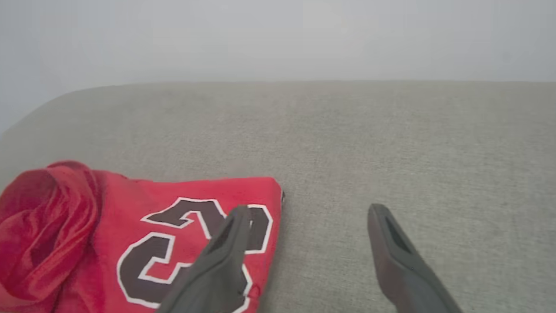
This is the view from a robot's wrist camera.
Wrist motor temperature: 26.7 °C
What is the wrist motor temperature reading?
The wrist motor temperature reads 26.7 °C.
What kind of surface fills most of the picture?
A plain greyish-beige surface
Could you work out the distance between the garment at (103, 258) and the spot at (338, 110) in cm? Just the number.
25.4
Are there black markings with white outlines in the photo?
Yes, there are black markings outlined in white.
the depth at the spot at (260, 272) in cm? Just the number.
18.4
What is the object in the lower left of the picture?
Red fabric, likely a garment
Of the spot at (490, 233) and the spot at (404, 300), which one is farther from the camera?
spot at (490, 233)
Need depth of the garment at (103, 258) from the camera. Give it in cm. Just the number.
18.8
